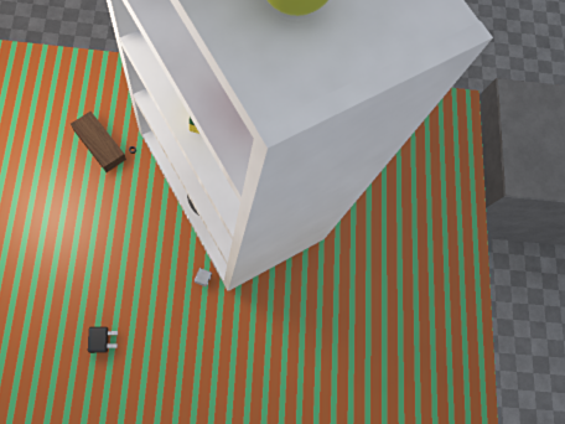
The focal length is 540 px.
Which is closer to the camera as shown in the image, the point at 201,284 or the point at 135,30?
the point at 135,30

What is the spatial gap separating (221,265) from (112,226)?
0.22 metres

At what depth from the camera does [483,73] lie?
2.19m

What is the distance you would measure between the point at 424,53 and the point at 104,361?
0.74 metres

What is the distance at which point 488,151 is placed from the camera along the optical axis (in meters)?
1.69

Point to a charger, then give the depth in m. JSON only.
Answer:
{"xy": [99, 340], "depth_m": 0.900}

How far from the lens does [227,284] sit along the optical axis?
37.18 inches

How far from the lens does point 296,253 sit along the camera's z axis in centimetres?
101.8

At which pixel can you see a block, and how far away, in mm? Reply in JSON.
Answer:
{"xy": [98, 141], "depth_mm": 1005}

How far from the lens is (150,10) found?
0.59 m

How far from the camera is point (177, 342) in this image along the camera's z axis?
3.086 ft

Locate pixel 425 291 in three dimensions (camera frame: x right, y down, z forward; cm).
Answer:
(27.1, 15.3, 103.7)

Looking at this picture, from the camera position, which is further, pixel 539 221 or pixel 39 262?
pixel 539 221

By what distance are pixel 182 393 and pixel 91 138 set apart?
50.1 cm

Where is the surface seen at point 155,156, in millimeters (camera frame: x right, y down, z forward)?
(-244, -105, 1024)

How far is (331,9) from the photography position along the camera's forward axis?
440 mm

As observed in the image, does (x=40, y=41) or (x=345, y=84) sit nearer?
(x=345, y=84)

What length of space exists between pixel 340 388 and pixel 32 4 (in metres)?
1.84

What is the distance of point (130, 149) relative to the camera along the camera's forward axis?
1.04 m
